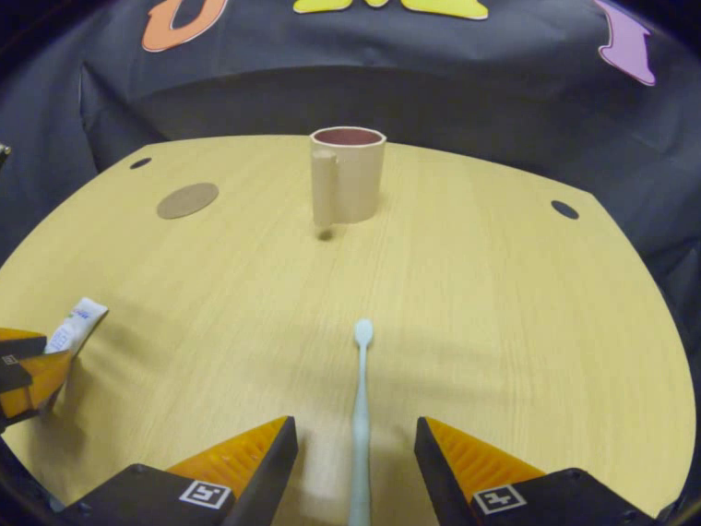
> Find out if the spot at (490, 315) is farther than 5.6 in from the camera
Reply YES or NO.
YES
> how far away is the spot at (403, 97) from the camera in this shot
Answer in a sentence.
The distance from the camera to the spot at (403, 97) is 19.1 in.
> Measure how much further back the spot at (158, 154) is relative to the spot at (335, 369). Answer in a sentence.
The distance from the camera to the spot at (158, 154) exceeds that to the spot at (335, 369) by 15.1 in.
> From where the camera stands, is the spot at (612, 359) or the spot at (323, 126) closer? Answer in a sentence.
In the comparison between the spot at (612, 359) and the spot at (323, 126), the closer to the camera is the spot at (612, 359).
